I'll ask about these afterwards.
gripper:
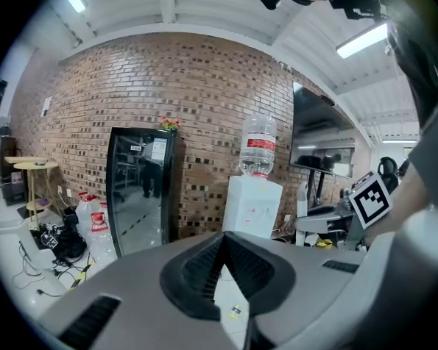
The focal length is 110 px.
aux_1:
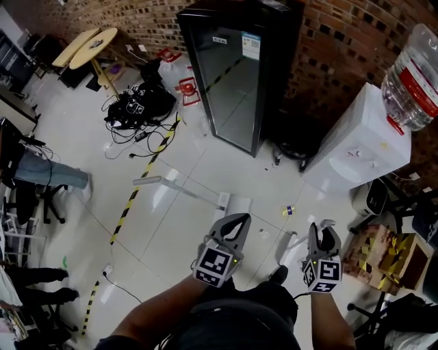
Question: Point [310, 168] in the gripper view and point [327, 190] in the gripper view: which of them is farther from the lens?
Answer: point [327, 190] in the gripper view

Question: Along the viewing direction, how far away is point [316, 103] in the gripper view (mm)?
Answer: 710

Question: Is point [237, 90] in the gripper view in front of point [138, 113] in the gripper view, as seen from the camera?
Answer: no

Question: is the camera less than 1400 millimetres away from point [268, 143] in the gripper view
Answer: yes

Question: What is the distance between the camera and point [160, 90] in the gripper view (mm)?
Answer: 844

